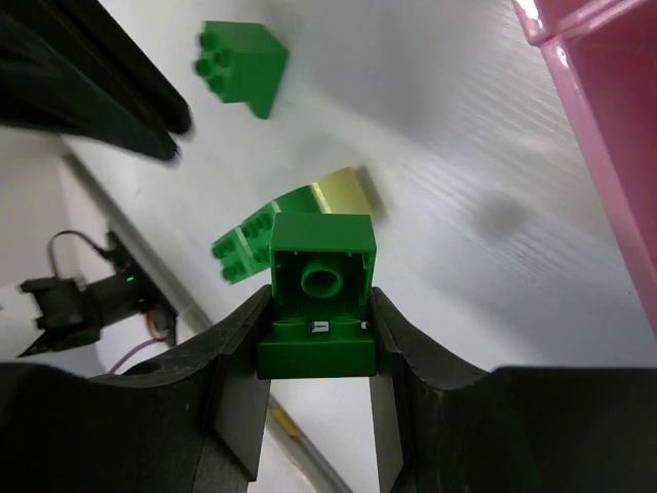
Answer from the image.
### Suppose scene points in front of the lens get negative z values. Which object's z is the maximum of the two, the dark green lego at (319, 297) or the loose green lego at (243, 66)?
The dark green lego

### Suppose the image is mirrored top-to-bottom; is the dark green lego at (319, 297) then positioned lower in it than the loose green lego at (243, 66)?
No

